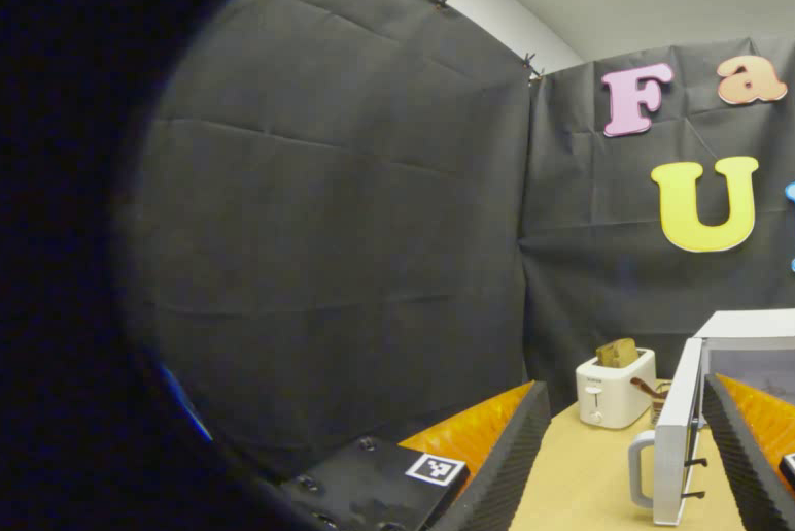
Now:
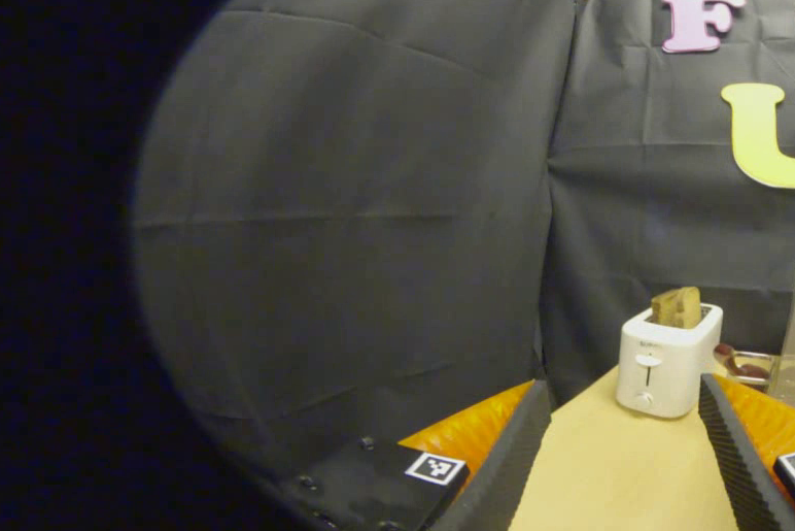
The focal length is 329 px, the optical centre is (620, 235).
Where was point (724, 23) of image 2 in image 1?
[654, 101]
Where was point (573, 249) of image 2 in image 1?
[545, 310]
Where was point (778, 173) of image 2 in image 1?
[699, 241]
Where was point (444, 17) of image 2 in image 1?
[419, 128]
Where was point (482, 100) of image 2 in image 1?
[460, 200]
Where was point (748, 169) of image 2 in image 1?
[674, 240]
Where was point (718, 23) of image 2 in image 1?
[649, 102]
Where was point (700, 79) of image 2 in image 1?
[636, 160]
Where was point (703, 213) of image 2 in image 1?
[642, 277]
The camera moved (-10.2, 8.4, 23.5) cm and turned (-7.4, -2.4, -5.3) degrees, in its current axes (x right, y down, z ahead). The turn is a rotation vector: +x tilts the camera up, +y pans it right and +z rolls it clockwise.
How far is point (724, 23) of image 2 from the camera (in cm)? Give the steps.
Match in image 1: (654, 101)
Lens distortion: too large to triangulate
Estimated depth: about 82.1 cm
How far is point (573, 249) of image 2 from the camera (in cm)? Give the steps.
Match in image 1: (545, 310)
Lens distortion: too large to triangulate
Estimated depth: about 88.6 cm
